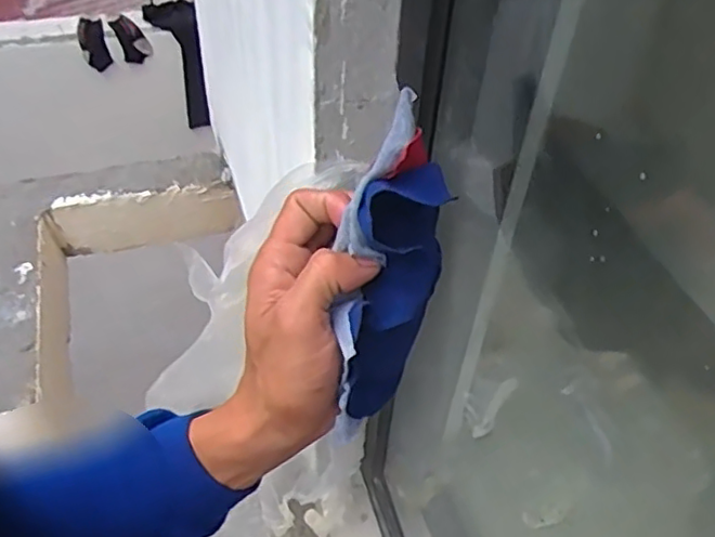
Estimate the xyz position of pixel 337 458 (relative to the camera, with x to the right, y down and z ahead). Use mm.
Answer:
(-22, 210, 755)

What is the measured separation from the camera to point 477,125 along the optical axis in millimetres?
501

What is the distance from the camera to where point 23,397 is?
3.740 feet

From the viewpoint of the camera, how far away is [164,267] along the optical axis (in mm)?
1629

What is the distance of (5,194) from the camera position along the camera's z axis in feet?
4.834

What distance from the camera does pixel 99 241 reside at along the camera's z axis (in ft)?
5.104

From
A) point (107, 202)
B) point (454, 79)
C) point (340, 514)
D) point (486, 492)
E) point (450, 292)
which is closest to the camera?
point (454, 79)

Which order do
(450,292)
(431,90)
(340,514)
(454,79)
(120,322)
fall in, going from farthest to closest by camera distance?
(120,322), (340,514), (450,292), (454,79), (431,90)

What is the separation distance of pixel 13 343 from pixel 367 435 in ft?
2.532

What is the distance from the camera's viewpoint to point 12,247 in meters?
1.400

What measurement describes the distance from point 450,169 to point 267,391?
23.4 centimetres

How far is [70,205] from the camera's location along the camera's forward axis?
4.914 ft

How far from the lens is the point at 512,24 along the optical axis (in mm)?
448

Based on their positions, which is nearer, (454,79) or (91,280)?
(454,79)

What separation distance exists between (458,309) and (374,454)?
22.8 centimetres

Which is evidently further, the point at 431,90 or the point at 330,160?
the point at 330,160

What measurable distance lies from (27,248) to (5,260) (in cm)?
5.6

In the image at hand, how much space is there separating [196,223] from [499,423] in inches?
32.58

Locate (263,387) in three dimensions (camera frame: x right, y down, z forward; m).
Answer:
(-0.045, 0.057, 0.329)

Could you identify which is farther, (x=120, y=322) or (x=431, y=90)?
(x=120, y=322)

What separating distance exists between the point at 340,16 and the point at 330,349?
20.4 centimetres

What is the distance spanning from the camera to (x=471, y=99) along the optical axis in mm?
481

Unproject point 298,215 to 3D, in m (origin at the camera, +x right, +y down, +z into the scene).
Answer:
(-0.030, -0.027, 0.351)
